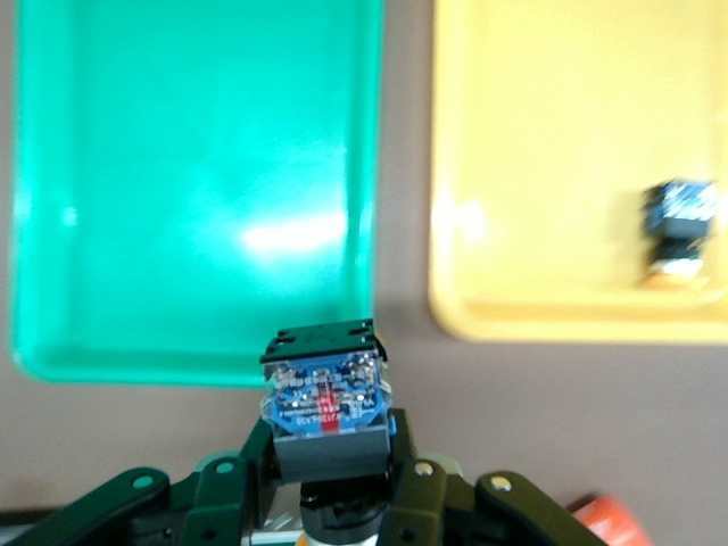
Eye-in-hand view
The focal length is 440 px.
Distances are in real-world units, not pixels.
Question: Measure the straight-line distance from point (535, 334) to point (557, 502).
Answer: A string stretched from point (535, 334) to point (557, 502) would measure 14.5 cm.

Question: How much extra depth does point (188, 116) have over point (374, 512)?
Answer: The difference in camera distance, point (188, 116) minus point (374, 512), is 20.2 cm.

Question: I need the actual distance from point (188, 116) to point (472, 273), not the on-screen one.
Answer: As the crow flies, point (188, 116) to point (472, 273) is 24.8 cm.

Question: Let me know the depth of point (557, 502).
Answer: In this image, the depth of point (557, 502) is roughly 35.0 cm.

